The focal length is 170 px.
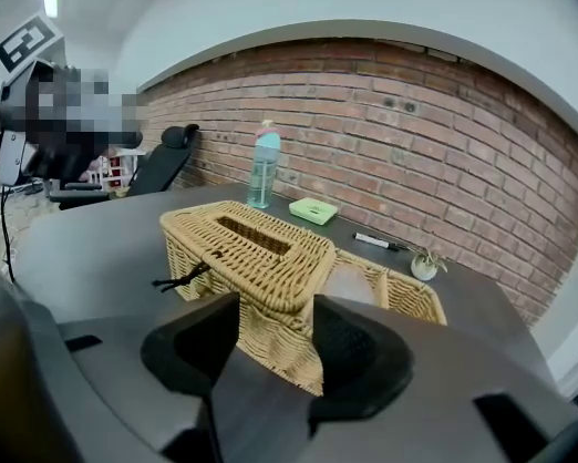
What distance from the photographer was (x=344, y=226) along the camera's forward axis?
55.6 centimetres

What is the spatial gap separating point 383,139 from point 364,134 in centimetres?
6.6

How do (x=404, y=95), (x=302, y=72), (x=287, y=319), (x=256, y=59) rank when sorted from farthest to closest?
(x=256, y=59)
(x=302, y=72)
(x=404, y=95)
(x=287, y=319)

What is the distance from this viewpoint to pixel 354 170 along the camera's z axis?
0.56 meters

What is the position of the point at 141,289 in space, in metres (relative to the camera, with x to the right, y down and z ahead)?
(-0.200, 0.085, 0.178)

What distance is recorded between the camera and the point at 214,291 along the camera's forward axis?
15.1cm

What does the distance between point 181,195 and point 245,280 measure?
510mm

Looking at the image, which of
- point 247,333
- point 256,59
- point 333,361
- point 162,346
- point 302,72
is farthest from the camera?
point 256,59

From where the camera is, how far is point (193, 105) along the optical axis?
820mm

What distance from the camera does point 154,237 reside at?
0.28 meters

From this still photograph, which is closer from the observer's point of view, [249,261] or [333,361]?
[333,361]

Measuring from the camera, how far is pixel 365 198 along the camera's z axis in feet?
1.87

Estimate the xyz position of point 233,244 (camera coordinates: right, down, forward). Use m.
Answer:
(-0.055, 0.013, 0.161)

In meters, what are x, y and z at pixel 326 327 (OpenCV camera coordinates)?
(0.021, 0.054, 0.088)

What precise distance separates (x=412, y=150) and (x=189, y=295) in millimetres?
682

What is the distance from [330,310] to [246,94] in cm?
92.3

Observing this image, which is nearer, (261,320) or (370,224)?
(261,320)

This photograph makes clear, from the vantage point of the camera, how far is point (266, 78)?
0.57m

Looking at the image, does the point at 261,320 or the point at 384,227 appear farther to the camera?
the point at 384,227

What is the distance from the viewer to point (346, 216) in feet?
2.05

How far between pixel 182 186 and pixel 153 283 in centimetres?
114.9

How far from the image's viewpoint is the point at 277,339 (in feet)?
0.39

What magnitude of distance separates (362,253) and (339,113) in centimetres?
49.0
